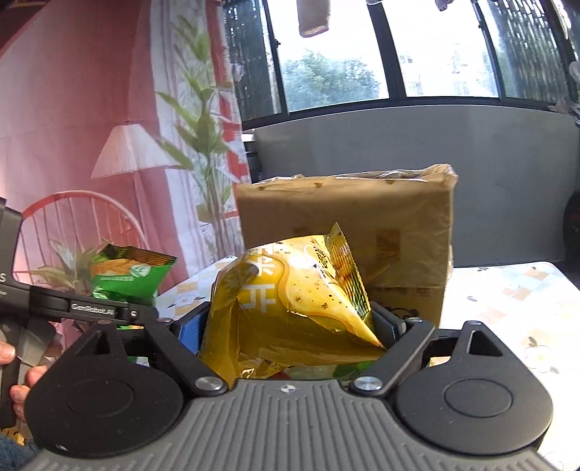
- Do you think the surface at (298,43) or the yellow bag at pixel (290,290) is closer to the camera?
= yellow bag at pixel (290,290)
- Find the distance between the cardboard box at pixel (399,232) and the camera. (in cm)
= 28.4
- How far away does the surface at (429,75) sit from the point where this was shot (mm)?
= 1287
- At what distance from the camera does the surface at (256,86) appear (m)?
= 1.696
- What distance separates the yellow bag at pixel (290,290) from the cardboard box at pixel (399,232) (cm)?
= 21.8
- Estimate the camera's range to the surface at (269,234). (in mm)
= 385
